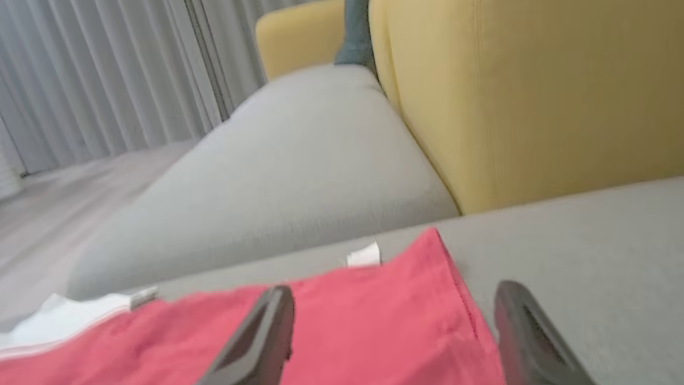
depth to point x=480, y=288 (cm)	32.1
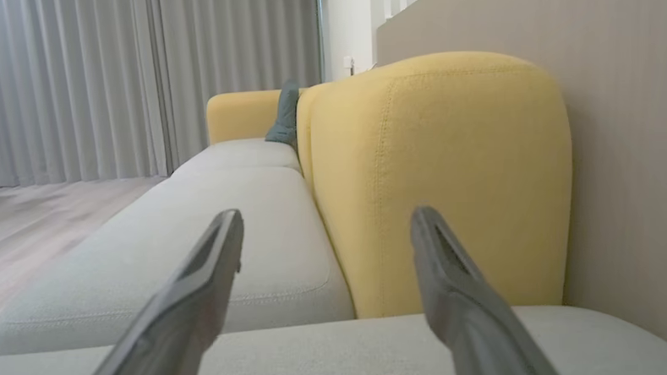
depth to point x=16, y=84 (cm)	342.3
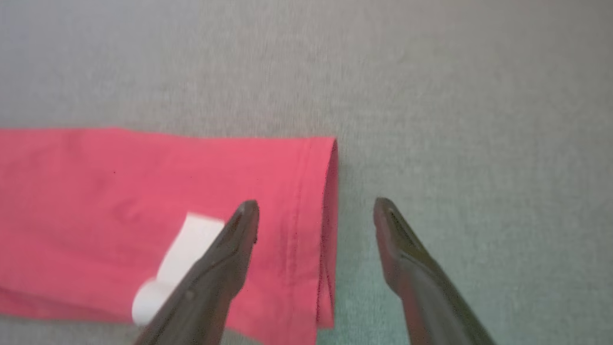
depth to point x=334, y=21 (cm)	23.5
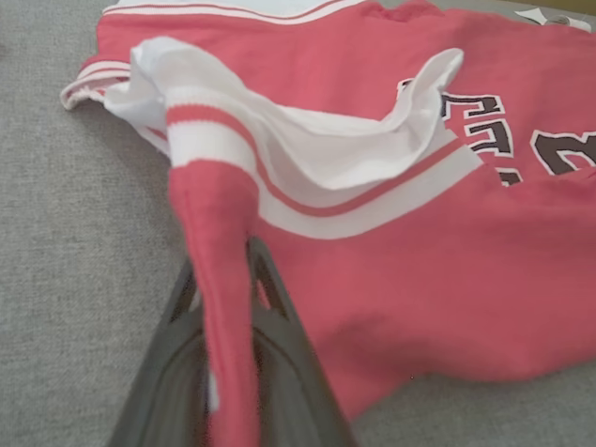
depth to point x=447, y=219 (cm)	16.8
